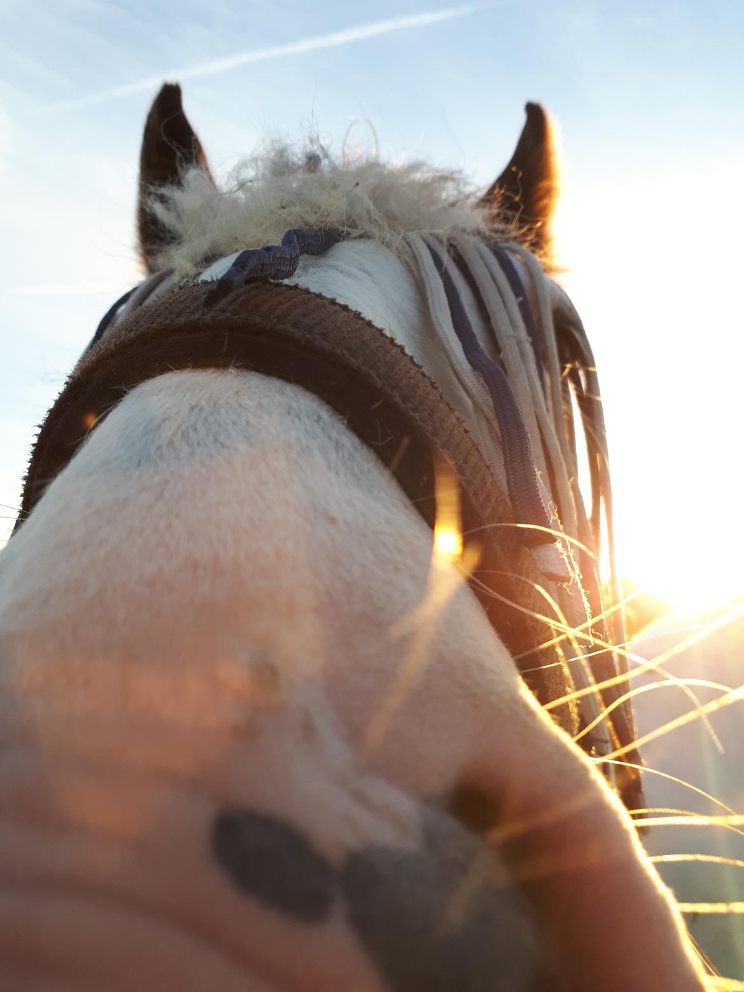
Estimate depth: the spot at (180, 735). Answer in cm.
Answer:
28.0
What distance separates the blue braided cord at (504, 416) from the camera in cm?
Answer:
48.9
In this picture, how far from the camera is the spot at (276, 624) in cm?
Answer:
29.7
Measure the blue braided cord at (504, 416) to the spot at (276, 624), straight line. Answer in cm.
Answer:
23.3
how far is the spot at (180, 735) from the spot at (354, 748) in real life
Answer in cm.
Answer:
5.4
Is the spot at (354, 748) more distant from the camera than 40 cm? Return a boolean.
Answer:
False
